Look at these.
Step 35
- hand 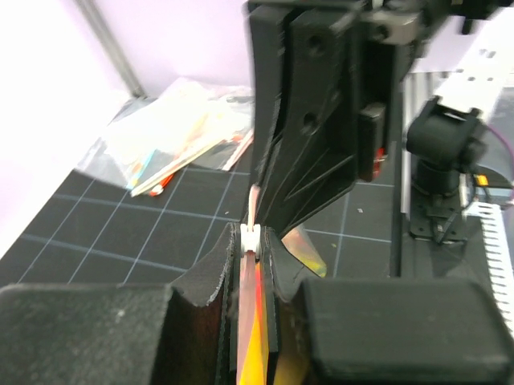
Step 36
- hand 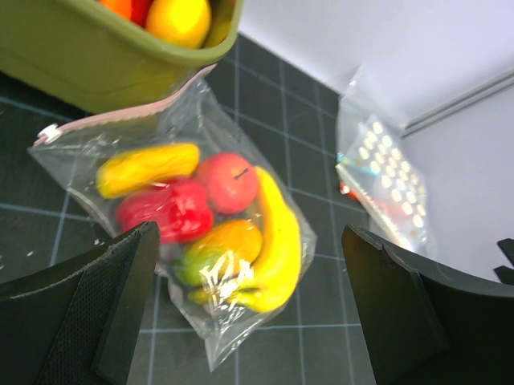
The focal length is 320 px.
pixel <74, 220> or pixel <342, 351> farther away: pixel <342, 351>
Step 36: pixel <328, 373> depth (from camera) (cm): 45
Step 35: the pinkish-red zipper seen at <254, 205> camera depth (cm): 16
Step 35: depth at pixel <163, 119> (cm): 73
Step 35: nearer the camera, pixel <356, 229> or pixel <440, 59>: pixel <356, 229>
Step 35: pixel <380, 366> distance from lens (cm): 3
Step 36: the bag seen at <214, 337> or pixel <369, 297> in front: pixel <369, 297>
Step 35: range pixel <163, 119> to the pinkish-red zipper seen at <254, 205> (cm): 63
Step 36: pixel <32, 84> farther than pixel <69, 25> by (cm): 7
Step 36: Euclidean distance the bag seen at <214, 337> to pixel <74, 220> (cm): 18
